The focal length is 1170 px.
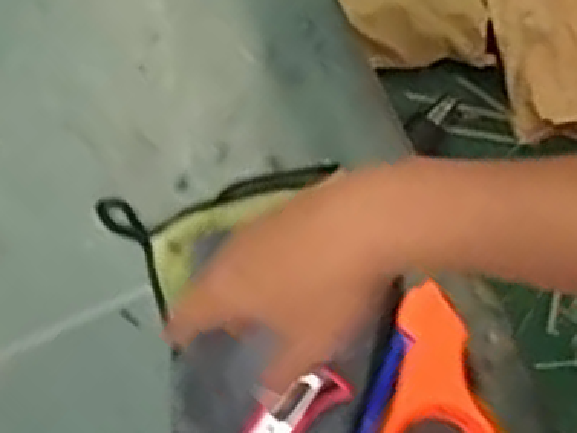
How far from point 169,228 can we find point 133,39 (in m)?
0.162

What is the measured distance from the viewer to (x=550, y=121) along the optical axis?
153.1 centimetres

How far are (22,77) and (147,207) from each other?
140 mm

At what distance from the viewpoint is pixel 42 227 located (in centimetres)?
87.4

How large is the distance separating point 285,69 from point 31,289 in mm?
252

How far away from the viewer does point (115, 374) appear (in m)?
0.856

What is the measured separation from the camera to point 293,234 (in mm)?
555

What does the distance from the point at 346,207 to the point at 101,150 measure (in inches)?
15.46

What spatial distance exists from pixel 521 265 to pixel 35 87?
0.494m

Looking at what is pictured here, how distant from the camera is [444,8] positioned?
1.613 metres

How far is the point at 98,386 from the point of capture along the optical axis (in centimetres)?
85.5

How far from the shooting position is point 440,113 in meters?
1.623

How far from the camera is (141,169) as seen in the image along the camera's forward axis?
2.918 feet

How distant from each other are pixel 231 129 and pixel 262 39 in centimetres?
7.7

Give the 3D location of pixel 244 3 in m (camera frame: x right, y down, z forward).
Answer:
(-0.034, -0.167, 0.916)

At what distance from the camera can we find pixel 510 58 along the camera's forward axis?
158.6 cm

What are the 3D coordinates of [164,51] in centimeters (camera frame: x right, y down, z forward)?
(-9.6, -12.9, 91.3)

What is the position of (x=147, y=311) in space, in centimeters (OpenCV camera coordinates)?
(-10.1, 6.8, 85.7)
